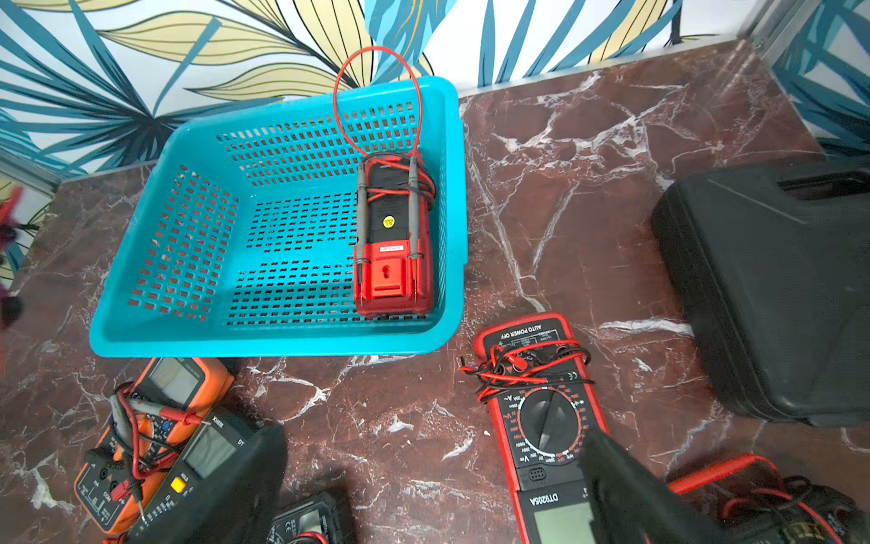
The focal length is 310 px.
**If grasping right here misses the red multimeter at (545, 414), was the gripper too far to the left or right in the camera view?**
left

**If the photo were rotated 180 degrees, would the red multimeter at (545, 414) be to the right or left of the orange multimeter at (186, 384)?**
left

**Swiping the orange multimeter at (186, 384) away from the gripper: right or left, from the camera's view?**
left

**If the teal basket at (231, 278) were pushed directly toward the centre of the photo, which way would it move in the image, right or left?**
right

